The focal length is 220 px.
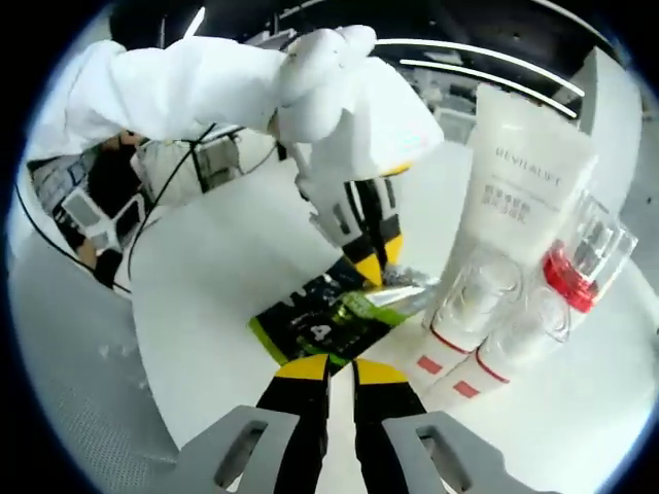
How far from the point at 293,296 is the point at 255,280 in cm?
5.0

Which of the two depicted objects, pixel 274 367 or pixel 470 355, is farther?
pixel 274 367

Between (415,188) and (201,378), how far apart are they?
432 mm

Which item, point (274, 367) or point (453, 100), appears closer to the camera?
point (274, 367)

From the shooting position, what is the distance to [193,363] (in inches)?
5.75

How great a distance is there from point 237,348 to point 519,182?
0.734 ft

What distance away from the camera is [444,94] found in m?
2.812

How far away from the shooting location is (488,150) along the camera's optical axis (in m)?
0.069

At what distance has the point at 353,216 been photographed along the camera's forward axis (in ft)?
0.524

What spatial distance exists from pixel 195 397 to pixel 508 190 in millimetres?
250

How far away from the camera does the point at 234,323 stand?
0.182 meters

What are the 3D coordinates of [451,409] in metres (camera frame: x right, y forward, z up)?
(0.085, 0.125, -0.120)

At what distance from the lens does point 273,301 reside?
0.668ft

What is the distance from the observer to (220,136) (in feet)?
1.223

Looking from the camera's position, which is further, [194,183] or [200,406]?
[194,183]

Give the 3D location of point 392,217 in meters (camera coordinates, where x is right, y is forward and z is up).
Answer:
(0.042, 0.180, 0.033)

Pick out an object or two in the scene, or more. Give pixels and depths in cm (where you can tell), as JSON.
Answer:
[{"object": "person", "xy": [103, 206]}, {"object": "tall white tube", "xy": [515, 185], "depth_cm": 6.7}, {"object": "red band", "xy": [569, 287]}]

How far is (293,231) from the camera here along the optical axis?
287mm
